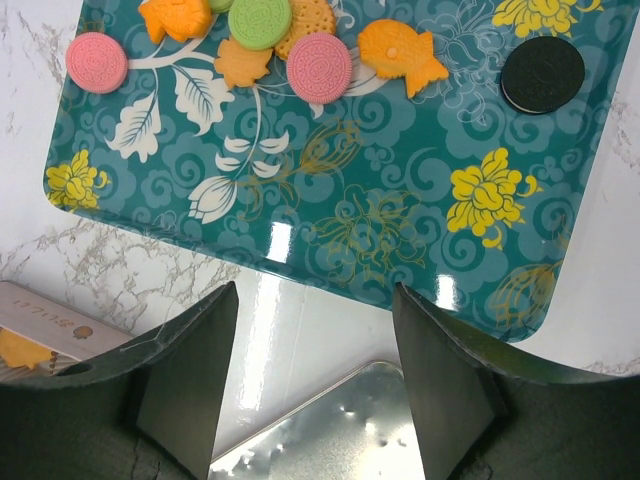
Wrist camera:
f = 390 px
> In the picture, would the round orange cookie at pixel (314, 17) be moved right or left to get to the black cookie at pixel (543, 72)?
right
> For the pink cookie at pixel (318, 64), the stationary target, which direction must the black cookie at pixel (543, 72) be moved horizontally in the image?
left
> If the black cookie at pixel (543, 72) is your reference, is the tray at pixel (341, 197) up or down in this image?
down
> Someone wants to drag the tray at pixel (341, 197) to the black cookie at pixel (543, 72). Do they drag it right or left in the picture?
right
